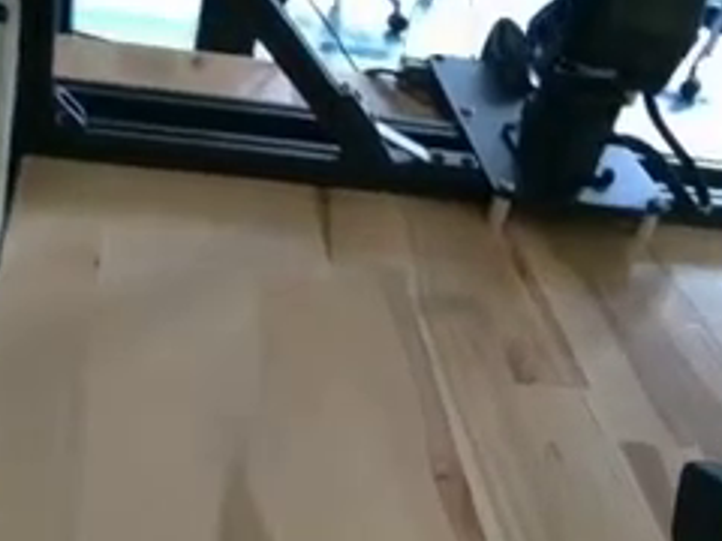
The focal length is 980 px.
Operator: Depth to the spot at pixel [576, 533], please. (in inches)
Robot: 17.3
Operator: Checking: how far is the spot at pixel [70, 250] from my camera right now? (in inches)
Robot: 20.6
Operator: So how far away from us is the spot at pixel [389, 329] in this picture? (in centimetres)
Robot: 53.1
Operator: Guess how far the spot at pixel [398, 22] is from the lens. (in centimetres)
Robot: 332.4
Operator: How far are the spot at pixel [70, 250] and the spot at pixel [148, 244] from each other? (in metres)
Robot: 0.045
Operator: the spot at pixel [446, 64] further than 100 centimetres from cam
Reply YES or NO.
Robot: NO
